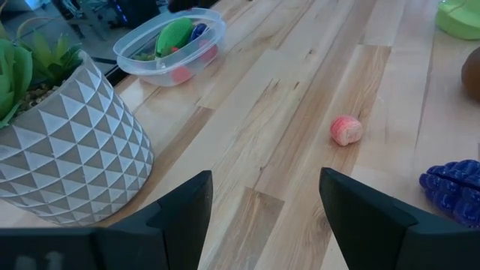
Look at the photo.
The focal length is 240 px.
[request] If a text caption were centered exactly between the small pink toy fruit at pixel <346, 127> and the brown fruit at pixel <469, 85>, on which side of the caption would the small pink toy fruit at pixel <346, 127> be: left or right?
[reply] Left
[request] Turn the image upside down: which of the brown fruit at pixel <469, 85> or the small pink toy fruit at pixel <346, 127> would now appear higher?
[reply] The small pink toy fruit
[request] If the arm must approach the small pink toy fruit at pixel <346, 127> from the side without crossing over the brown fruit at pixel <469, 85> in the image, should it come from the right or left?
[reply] Left
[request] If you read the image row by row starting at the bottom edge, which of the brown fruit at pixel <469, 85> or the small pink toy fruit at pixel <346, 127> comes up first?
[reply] The small pink toy fruit
